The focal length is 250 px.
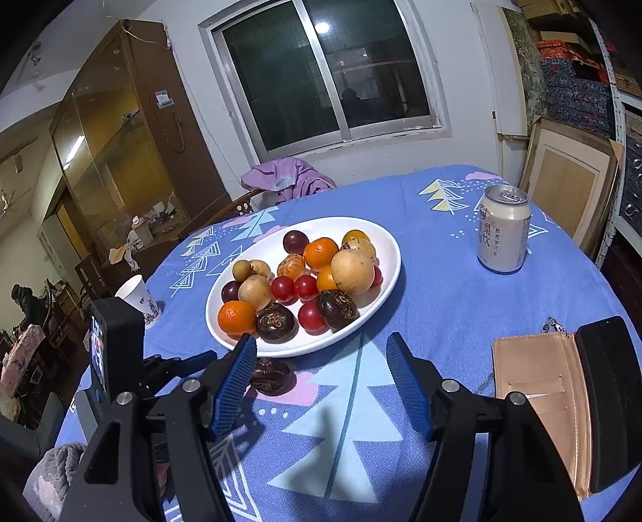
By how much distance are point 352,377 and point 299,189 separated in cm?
96.7

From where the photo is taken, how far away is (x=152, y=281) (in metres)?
0.524

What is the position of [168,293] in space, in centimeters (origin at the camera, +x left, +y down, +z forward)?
(32.5, 4.1, 44.9)

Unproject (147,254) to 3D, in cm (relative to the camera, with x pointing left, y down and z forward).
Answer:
(98.5, -11.1, 113.3)

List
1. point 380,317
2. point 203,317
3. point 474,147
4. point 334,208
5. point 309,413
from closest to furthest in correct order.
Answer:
1. point 309,413
2. point 380,317
3. point 203,317
4. point 334,208
5. point 474,147

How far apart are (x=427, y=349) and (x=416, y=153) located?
4.103ft

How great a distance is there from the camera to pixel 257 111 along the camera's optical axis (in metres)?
1.259

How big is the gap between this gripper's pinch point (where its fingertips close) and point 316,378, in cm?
10.7

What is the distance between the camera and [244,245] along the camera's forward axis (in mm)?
498

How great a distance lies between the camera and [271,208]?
594 mm

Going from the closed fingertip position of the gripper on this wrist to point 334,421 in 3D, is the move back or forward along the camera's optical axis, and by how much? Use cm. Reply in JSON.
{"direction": "forward", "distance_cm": 5.0}

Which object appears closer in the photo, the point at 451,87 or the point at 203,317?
the point at 203,317

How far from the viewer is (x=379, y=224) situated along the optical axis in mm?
400

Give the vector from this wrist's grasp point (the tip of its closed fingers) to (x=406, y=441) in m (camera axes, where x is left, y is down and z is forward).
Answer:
(-0.061, 0.088, 0.016)

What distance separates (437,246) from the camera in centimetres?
31.3

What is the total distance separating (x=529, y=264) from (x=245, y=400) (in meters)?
0.360

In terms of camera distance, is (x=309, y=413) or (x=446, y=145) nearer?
(x=309, y=413)

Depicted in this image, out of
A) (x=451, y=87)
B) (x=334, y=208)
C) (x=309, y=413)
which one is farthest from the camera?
(x=451, y=87)

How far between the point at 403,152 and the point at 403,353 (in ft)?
4.340

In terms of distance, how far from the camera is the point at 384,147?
1167 mm

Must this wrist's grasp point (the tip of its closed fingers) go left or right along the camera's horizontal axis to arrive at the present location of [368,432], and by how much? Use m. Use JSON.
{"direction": "right", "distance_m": 0.035}

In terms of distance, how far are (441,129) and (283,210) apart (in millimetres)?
1104

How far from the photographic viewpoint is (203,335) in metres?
0.312

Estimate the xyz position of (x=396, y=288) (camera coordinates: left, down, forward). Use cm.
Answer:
(-8.5, 1.6, 27.8)

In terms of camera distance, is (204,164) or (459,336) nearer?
(459,336)

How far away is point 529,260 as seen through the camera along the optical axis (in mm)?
230

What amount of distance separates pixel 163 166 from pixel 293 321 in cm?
117.7
